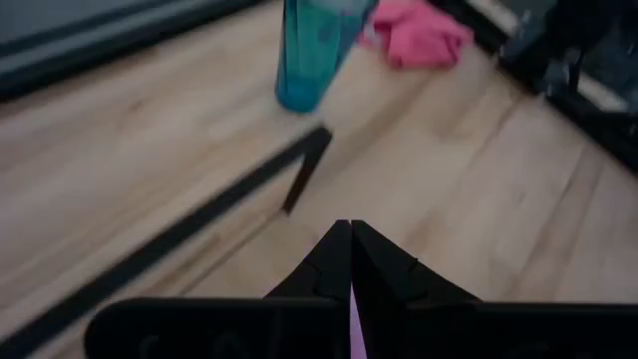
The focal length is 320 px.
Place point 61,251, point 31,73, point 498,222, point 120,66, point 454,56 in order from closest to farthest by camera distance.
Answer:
point 61,251 → point 31,73 → point 120,66 → point 498,222 → point 454,56

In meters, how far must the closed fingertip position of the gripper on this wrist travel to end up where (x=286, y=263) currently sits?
0.18

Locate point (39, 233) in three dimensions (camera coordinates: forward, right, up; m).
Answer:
(0.273, -0.241, -0.043)

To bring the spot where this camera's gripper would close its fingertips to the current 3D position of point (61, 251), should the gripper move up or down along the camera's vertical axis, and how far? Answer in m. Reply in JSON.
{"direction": "down", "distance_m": 0.039}

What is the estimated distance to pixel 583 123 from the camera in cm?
58.5

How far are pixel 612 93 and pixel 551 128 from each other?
23.4 cm

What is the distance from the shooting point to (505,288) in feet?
1.28

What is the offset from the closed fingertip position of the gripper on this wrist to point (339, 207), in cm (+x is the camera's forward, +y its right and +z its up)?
(26.3, 1.0, -0.9)

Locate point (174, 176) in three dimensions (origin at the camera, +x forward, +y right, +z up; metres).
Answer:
(0.331, -0.151, 0.008)

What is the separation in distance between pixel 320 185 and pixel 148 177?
0.597 ft

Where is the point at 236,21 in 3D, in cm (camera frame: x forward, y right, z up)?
(45.5, -12.0, 23.0)

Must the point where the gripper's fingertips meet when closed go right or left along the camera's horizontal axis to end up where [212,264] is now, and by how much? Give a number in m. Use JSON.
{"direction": "left", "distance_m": 0.112}

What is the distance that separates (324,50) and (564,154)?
18.57 inches

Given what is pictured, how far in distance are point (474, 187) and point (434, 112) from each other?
5.15 inches

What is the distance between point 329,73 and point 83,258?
293mm

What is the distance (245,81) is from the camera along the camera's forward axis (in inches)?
16.27

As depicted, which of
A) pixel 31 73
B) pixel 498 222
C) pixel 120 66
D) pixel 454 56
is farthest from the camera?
pixel 454 56

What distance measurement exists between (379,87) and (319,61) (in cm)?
17.2

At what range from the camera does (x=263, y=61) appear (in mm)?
437

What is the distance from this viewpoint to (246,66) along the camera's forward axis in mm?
425

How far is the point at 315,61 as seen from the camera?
33.8 cm

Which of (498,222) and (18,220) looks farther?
(498,222)

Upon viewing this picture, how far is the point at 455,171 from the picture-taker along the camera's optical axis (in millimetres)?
452

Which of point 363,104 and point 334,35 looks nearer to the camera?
point 334,35

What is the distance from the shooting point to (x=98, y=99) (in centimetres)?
34.3

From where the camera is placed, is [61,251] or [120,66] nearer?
[61,251]

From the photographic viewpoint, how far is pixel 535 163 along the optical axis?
0.51m
